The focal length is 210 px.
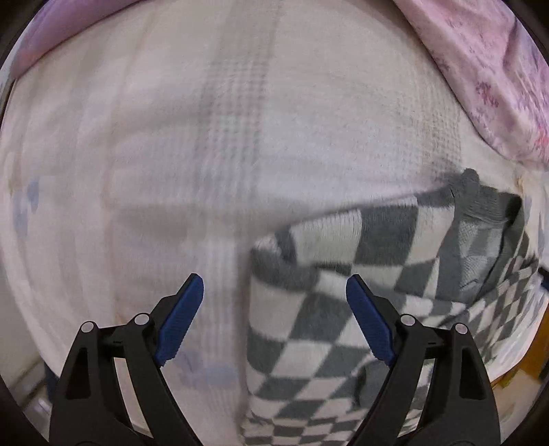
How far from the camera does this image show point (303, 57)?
0.152 meters

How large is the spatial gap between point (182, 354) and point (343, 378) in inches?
7.81

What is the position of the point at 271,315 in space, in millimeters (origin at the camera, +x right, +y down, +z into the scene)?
(-2, 82, 168)

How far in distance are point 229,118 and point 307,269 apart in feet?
0.469

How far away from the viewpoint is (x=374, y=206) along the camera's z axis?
17.9 centimetres

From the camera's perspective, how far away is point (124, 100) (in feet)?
0.504

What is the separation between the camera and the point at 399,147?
169 millimetres

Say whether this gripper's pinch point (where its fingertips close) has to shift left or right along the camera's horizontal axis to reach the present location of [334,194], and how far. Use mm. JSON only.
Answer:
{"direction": "right", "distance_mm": 52}

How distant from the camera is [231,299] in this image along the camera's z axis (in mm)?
187

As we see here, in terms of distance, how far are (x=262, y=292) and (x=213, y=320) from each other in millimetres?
71

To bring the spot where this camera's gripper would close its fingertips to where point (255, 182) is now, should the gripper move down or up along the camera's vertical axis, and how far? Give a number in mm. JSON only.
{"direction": "up", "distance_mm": 67}

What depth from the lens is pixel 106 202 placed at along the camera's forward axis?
17.3 cm

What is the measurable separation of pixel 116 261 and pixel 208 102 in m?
0.195

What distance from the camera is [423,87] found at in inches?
6.12

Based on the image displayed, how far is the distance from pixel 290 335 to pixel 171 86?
26.2 cm

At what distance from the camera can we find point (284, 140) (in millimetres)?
168

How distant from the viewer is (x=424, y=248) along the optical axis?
0.169 m

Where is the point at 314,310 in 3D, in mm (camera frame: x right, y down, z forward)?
(34, 78, 169)

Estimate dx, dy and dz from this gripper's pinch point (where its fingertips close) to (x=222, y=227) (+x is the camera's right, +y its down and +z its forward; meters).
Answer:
(-0.045, -0.029, 0.049)

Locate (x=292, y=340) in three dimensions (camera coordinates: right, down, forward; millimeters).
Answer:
(16, 112, 173)

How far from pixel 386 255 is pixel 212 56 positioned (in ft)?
0.820

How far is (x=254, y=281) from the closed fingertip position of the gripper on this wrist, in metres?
0.046
